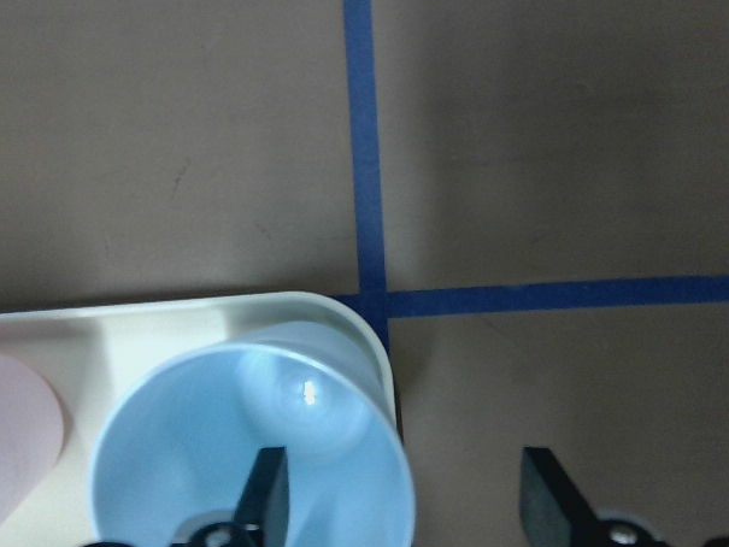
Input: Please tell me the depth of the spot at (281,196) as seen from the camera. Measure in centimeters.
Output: ~20.7 cm
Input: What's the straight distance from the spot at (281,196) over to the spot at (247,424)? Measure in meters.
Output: ~0.087 m
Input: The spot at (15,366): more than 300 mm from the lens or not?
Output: no
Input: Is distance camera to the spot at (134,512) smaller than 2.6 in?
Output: no
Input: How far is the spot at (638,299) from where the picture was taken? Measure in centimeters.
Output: ~20.5 cm
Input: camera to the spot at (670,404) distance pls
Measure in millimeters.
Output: ~209 mm
